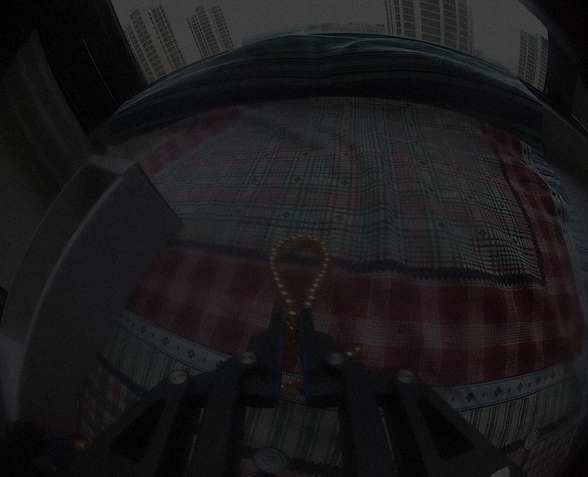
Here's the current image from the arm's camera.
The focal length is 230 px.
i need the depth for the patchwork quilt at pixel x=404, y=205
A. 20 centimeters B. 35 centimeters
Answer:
A
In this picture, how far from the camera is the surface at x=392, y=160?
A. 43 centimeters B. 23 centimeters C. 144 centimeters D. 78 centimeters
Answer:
B
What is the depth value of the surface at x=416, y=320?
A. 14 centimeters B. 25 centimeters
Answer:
A
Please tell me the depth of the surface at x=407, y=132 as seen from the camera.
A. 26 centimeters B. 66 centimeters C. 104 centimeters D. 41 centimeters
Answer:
A
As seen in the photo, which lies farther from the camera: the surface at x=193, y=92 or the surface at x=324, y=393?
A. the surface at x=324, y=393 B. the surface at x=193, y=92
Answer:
B
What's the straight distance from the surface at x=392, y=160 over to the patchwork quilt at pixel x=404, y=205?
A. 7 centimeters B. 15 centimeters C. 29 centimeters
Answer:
A
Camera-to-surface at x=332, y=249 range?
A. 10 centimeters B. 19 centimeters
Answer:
B
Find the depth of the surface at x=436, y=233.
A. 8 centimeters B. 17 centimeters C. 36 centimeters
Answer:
B
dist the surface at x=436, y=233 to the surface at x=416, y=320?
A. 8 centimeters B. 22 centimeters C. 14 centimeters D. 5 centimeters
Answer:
A
